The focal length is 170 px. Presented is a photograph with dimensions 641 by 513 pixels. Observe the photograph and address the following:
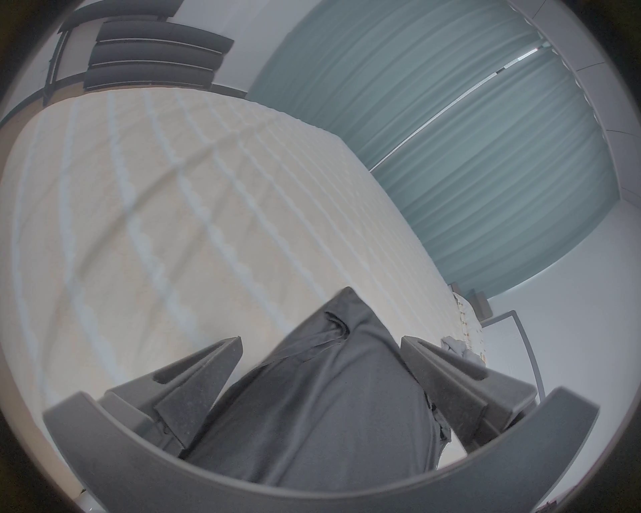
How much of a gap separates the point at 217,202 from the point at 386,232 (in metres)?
0.557

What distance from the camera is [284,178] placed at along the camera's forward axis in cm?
32.5

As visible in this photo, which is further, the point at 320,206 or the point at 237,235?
the point at 320,206

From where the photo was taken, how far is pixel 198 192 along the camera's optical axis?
0.182m

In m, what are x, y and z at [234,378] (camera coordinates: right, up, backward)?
(-0.075, -0.108, -0.123)

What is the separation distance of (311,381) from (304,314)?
7.9cm

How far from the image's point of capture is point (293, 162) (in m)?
0.388

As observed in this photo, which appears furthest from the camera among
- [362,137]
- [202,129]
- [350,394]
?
[362,137]

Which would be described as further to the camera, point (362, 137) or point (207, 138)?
point (362, 137)

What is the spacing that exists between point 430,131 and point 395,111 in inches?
12.17

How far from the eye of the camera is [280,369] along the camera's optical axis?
0.148 m

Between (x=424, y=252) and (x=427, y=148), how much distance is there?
2.622 feet

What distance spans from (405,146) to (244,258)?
56.94 inches

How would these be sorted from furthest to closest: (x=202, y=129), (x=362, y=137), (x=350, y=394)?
1. (x=362, y=137)
2. (x=202, y=129)
3. (x=350, y=394)

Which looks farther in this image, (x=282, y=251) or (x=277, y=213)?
(x=277, y=213)

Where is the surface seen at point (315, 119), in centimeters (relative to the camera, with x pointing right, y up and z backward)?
(-3.6, 120.1, -129.0)

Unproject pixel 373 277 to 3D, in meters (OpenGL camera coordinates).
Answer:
(0.119, -0.048, -0.370)

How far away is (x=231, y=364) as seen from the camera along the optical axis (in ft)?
0.258

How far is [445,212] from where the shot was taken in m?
1.178

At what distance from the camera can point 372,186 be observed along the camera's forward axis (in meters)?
0.867

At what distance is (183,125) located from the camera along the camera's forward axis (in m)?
0.203

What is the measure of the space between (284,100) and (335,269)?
6.153ft

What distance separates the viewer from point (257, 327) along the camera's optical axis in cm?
16.3
